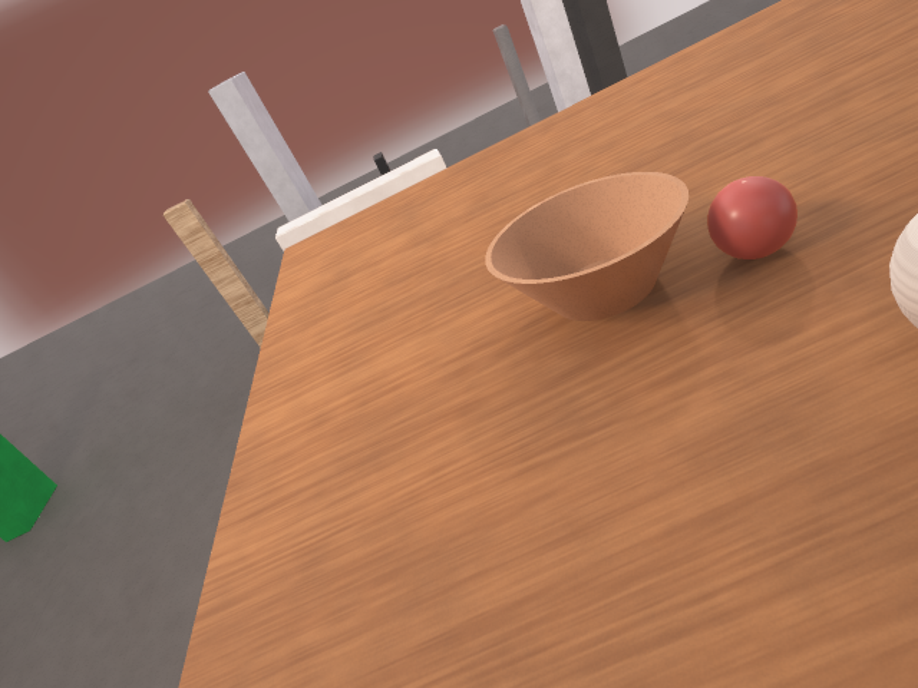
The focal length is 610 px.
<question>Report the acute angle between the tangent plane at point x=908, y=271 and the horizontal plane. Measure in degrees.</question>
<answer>70</answer>
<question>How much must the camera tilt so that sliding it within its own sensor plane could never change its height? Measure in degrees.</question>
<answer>60</answer>
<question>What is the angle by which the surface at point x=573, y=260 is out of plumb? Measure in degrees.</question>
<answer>31</answer>
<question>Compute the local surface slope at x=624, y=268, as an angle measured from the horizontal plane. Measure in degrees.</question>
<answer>59</answer>
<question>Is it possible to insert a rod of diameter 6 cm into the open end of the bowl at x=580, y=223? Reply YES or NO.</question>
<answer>YES</answer>
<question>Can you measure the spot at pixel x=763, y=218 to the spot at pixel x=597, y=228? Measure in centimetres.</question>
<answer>10</answer>
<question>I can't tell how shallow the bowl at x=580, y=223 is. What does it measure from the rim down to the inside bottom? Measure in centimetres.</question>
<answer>4</answer>
